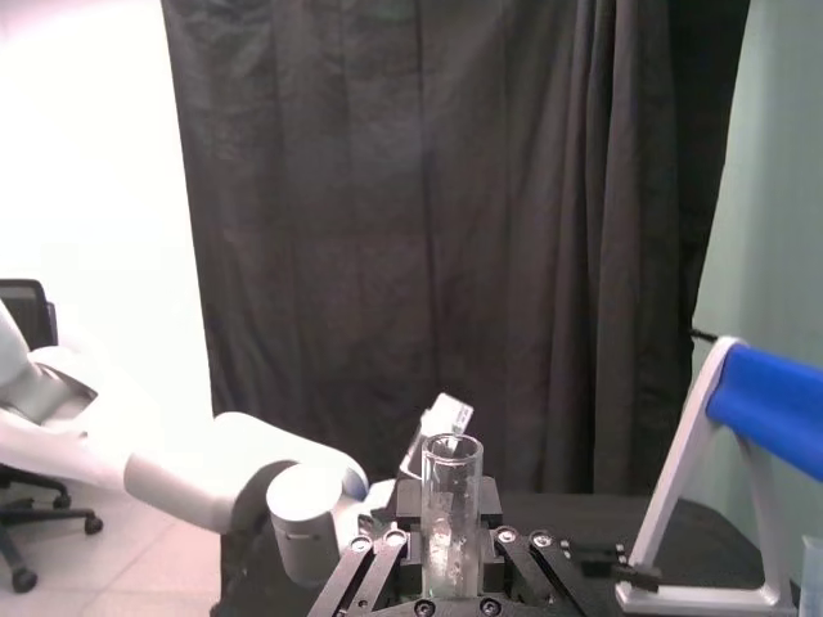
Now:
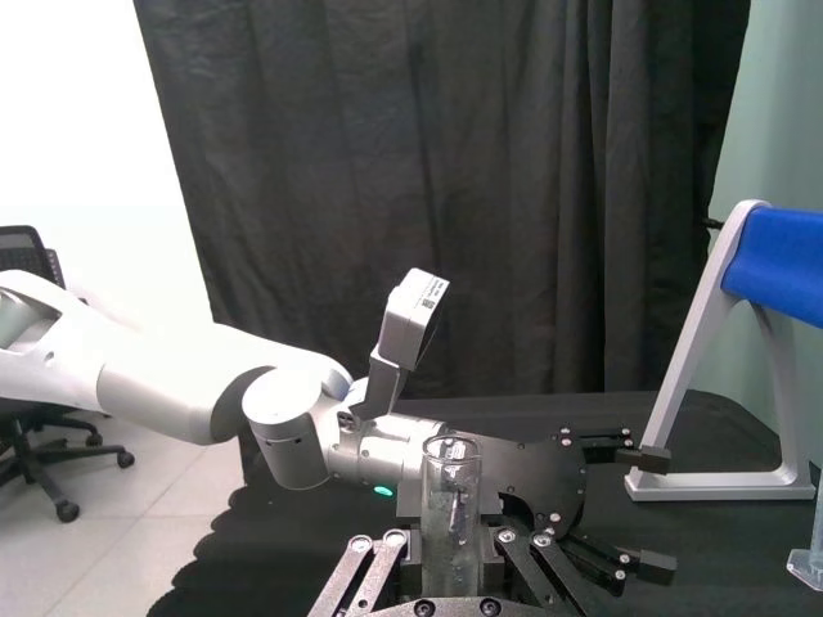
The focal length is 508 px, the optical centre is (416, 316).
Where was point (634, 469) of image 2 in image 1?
[626, 583]
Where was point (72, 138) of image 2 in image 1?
[91, 200]
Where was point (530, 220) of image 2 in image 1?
[526, 317]
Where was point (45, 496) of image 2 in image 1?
[4, 562]
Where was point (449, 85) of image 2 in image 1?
[457, 189]
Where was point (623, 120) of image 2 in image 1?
[616, 239]
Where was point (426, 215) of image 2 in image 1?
[427, 304]
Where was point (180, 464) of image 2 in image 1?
[152, 533]
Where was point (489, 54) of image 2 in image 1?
[495, 165]
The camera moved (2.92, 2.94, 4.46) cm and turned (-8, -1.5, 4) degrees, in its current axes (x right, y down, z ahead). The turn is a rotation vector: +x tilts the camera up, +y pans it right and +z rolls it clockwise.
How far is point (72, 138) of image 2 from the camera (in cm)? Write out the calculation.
In image 1: (91, 200)
Lens distortion: small
Corrected for the turn = (91, 200) rotated by (8, 1.5, -4) degrees = (87, 149)
Shift in x = 87 - 72 = 15 px
Pixels from centre = 87 - 416 = -329 px
Depth = (focal length · move right - pixels from centre · move ahead) / shift = (508 · 2.92 - (-329) · 4.46) / 15 = (1483.36 - (-1467.34)) / 15 = 2950.7 / 15 = 196.7 cm
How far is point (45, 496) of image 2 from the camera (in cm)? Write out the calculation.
In image 1: (4, 562)
Lens distortion: small
Corrected for the turn = (4, 562) rotated by (8, 1.5, -4) degrees = (62, 501)
Shift in x = 62 - 45 = 17 px
Pixels from centre = 62 - 416 = -354 px
Depth = (focal length · move right - pixels from centre · move ahead) / shift = (508 · 2.92 - (-354) · 4.46) / 17 = (1483.36 - (-1578.84)) / 17 = 3062.2 / 17 = 180.1 cm
